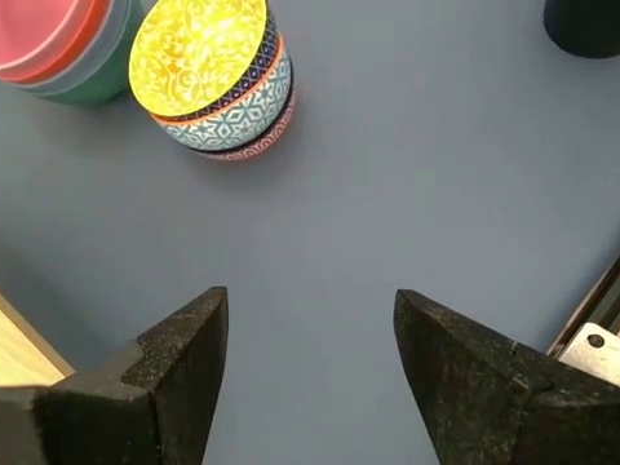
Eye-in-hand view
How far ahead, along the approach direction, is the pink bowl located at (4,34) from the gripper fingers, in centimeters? I'd say 31.8 cm.
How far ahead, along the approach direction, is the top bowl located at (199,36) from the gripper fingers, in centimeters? I'd say 23.2 cm.
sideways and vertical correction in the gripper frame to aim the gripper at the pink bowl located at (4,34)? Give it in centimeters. You'd move 25.6 cm left and 9.3 cm up.
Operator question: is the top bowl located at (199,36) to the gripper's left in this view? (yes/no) Yes
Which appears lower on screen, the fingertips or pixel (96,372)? In the photo, pixel (96,372) appears lower than the fingertips.
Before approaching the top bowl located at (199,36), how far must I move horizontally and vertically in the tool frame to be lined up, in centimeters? Shift 6.5 cm left and 8.3 cm up.
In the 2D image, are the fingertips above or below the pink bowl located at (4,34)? The fingertips appear below the pink bowl located at (4,34) in the 2D image.
